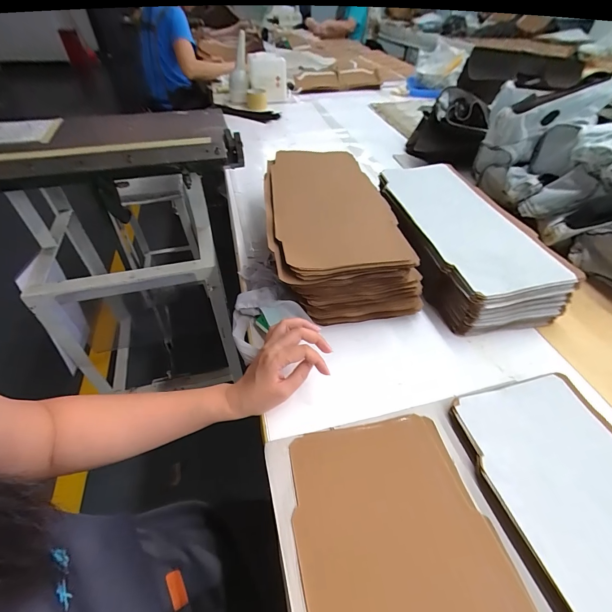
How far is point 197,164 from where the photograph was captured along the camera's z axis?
68.4 cm

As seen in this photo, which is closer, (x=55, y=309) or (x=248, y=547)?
(x=248, y=547)

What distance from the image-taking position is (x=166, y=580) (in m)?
0.35

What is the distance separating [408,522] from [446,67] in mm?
1796

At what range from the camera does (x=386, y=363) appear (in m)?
0.55

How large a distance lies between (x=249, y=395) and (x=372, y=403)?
254 millimetres

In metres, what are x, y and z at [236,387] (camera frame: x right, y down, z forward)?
(-0.088, 0.104, 0.407)

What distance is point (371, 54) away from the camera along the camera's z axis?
88.42 inches

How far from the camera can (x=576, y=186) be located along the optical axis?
2.068 feet

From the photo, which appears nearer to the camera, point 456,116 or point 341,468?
point 341,468

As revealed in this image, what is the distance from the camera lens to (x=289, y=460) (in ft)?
1.21

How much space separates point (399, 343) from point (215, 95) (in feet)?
4.12

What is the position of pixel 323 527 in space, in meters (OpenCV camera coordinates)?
(0.018, 0.235, 0.338)

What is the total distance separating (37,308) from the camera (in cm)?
71.0

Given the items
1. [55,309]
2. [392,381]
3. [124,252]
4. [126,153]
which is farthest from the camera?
[124,252]

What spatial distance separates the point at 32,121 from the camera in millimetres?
740

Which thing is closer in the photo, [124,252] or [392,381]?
[392,381]

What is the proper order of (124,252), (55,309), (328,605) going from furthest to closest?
(124,252)
(55,309)
(328,605)

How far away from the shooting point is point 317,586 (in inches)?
12.41

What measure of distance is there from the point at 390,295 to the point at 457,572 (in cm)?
33.4

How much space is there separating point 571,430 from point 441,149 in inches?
34.29

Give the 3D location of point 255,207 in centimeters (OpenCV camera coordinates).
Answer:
(-11.6, -22.6, 73.3)

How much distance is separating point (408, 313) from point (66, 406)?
0.47 m
